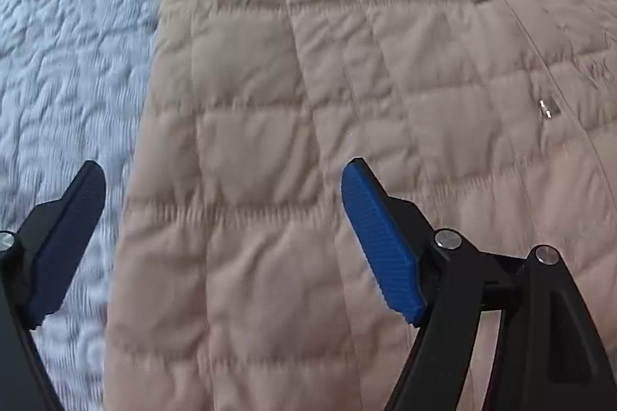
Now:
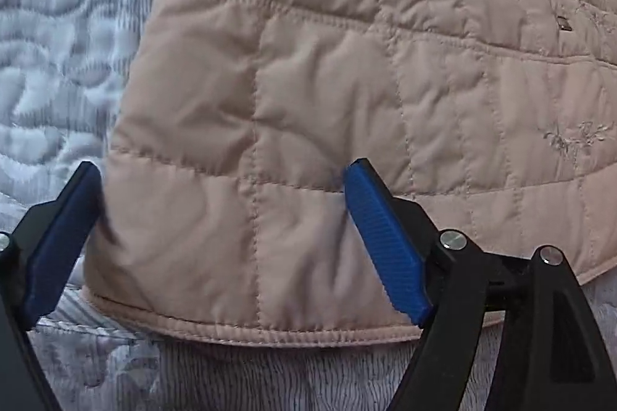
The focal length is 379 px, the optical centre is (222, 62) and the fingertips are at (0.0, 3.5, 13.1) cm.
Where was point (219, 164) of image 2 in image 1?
[182, 354]
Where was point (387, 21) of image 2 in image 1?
[330, 200]
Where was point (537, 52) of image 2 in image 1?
[512, 163]
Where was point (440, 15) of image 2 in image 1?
[389, 176]
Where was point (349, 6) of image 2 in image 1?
[290, 197]
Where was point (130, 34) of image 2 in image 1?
[111, 247]
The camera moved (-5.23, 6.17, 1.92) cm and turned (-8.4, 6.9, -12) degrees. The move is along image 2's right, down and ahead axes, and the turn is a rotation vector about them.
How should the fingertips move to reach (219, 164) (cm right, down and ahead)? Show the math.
In image 1: (182, 354)
Lens distortion: too large to triangulate
Estimated depth: about 10.9 cm
Right of the camera = (x - centre x) * depth / focal length = (219 - 222) * 10.9 / 379 = -0.1 cm
Down from the camera = (y - centre y) * depth / focal length = (164 - 62) * 10.9 / 379 = 2.9 cm
Offset = (right, down, depth) - fingertips = (-0.1, 2.9, 10.9) - (0.0, 3.5, 13.1) = (-0.1, -0.6, -2.2) cm
Would the fingertips close on that exact spot? maybe
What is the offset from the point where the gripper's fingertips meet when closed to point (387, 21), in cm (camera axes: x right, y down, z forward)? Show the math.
In image 1: (330, 200)
Lens distortion: significant, but it mostly cancels in the depth
Without the rotation = (330, 200) rotated by (8.4, -6.9, 12) degrees = (256, 151)
Parallax in x = 256 - 387 = -131 px
Pixels from centre = 256 - 222 = 34 px
Depth = (focal length * move right - pixels from centre * move ahead) / parallax = (379 * (-5.23) - 34 * 1.92) / (-131) = (-1982.17 - 65.28) / (-131) = -2047.45 / (-131) = 15.6 cm
Right of the camera: about 7.3 cm
Down from the camera: about -1.8 cm
Offset = (right, down, depth) - fingertips = (7.3, -1.8, 15.6) - (0.0, 3.5, 13.1) = (7.3, -5.3, 2.5) cm
Would the fingertips close on that exact spot? no
